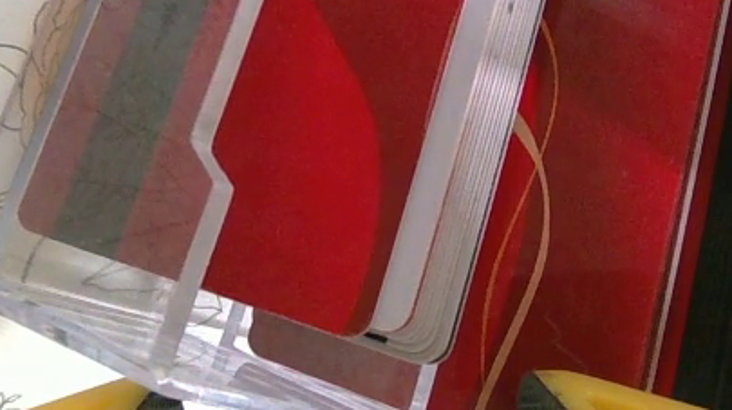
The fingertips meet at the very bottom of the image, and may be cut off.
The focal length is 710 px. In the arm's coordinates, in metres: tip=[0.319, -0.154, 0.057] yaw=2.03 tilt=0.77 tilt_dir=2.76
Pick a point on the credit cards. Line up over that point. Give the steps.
Credit cards: at (351, 40)
Going straight down, the gripper lands at: (341, 400)
Error right in the image ≈ 0.000 m
Error up in the image ≈ 0.049 m
Image right, in the arm's axes = (cos(yaw), sin(yaw)) = (cos(2.03), sin(2.03)) = (-0.443, 0.896)
Image up, in the arm's axes = (-sin(yaw), cos(yaw)) = (-0.896, -0.443)
Move = error right · image right + error up · image up = 0.000 · (-0.443, 0.896) + 0.049 · (-0.896, -0.443) = (-0.044, -0.022) m
Target = tip + move = (0.319, -0.154) + (-0.044, -0.022) = (0.275, -0.176) m
Length of the move = √((-0.044)² + (-0.022)²) = 0.049 m
Already lined up (within 0.02 m)? 0.049 ≥ 0.02, so no
